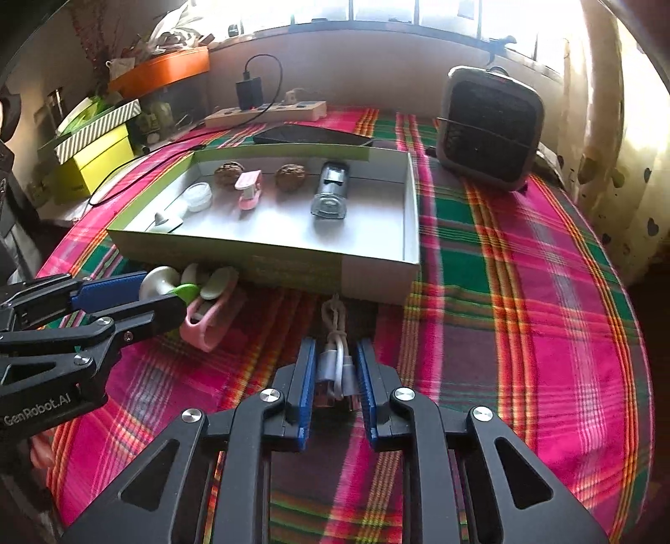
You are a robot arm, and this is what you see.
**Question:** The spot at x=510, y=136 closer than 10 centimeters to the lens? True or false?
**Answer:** false

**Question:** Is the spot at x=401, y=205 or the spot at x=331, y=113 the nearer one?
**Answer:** spot at x=401, y=205

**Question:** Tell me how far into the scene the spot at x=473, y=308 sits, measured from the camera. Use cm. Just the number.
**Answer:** 14.4

